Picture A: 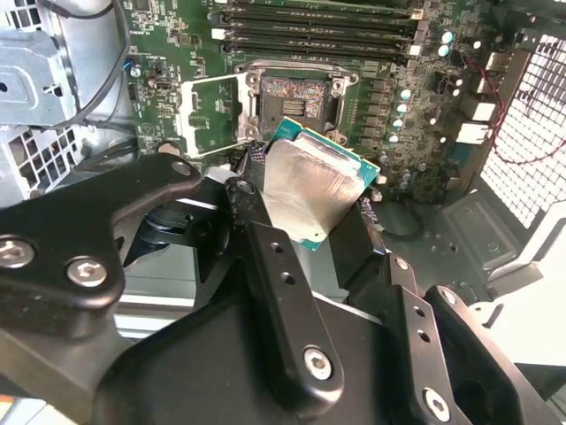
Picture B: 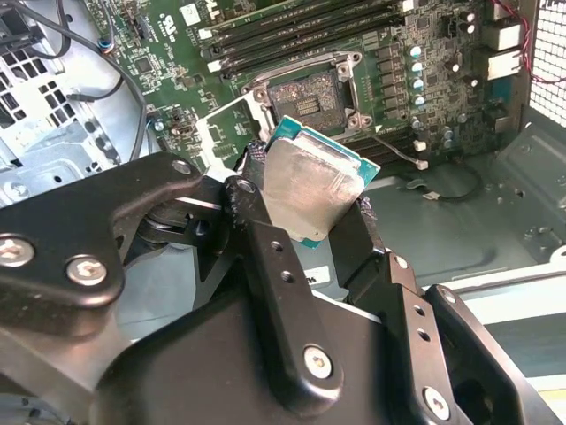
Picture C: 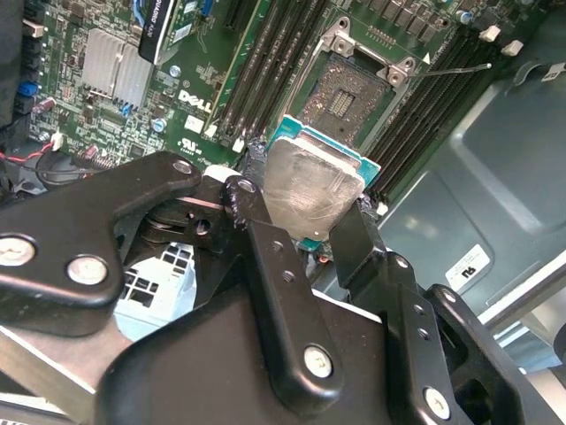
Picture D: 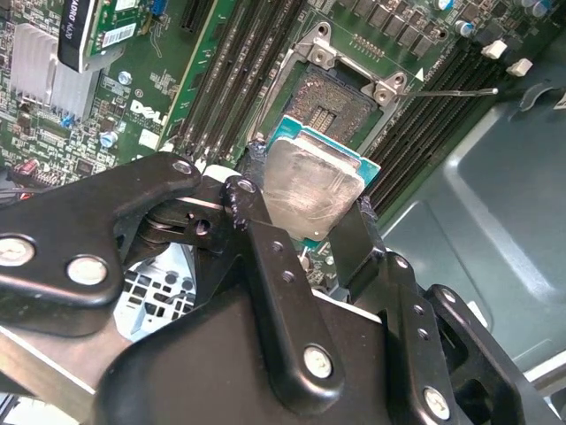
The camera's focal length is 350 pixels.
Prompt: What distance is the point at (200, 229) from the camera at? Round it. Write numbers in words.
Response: eleven centimetres

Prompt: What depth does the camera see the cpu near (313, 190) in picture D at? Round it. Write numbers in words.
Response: fifteen centimetres

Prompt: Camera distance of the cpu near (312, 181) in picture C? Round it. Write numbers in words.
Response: fourteen centimetres

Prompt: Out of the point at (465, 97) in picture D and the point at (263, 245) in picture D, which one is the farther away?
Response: the point at (465, 97) in picture D

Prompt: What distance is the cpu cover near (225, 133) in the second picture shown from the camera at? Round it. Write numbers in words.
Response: thirty-two centimetres

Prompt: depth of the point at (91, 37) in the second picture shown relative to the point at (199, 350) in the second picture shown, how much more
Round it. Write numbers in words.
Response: twenty-two centimetres

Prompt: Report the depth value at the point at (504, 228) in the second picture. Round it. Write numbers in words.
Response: twenty-six centimetres

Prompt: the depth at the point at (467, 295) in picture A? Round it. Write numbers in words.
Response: twenty-five centimetres

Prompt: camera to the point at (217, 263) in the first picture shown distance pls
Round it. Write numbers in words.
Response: ten centimetres

